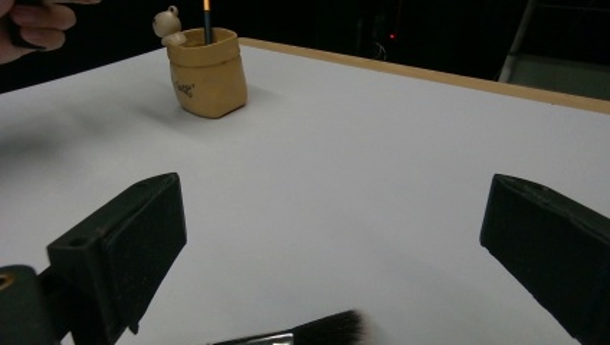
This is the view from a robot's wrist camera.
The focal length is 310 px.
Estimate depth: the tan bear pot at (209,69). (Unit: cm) 30.9
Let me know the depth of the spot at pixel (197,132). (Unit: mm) 315
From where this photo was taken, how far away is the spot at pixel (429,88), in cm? 37.4
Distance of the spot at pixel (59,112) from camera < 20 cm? No.
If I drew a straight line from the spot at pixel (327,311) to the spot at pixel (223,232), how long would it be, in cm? 8.6
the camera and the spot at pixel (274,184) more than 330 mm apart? No.
